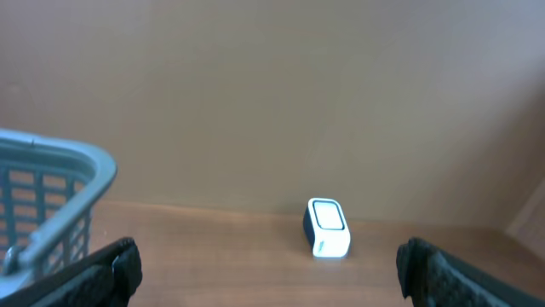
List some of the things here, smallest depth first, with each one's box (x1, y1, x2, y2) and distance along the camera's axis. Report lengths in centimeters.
blue plastic basket: [0, 130, 117, 298]; 30.9 cm
small white and blue box: [303, 198, 351, 258]; 63.3 cm

